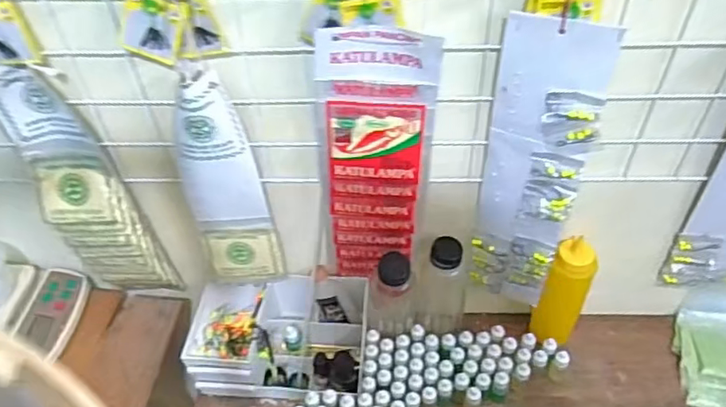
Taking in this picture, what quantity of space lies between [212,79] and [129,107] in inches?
4.44

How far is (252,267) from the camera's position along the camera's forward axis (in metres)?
0.751

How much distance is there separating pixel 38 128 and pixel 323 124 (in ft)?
1.015

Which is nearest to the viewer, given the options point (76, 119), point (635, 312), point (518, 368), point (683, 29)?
point (683, 29)

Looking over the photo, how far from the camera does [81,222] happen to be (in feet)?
2.189

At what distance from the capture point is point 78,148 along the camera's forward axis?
0.633 meters

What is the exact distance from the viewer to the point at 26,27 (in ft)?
1.732

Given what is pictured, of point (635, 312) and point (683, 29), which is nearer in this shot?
point (683, 29)

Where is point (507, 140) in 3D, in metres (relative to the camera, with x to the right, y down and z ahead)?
(0.150, -0.066, 0.590)

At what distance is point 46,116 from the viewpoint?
1.995 ft

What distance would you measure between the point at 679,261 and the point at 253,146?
0.557 m

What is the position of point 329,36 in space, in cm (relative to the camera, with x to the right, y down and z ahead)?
(-3.0, -15.1, 51.1)

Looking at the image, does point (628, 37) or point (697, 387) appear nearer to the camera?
point (628, 37)

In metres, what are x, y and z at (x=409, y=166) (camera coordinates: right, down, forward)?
(0.050, -0.039, 0.604)

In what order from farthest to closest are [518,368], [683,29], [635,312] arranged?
[635,312] → [518,368] → [683,29]

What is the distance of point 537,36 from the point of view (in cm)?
50.0

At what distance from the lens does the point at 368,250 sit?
73.1cm

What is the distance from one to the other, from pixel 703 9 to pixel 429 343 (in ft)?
1.664

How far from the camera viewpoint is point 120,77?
0.583 metres

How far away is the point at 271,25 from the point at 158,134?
19.2cm

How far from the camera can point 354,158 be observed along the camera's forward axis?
605 millimetres

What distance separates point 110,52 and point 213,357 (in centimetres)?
39.4

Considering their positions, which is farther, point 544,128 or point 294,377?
point 294,377
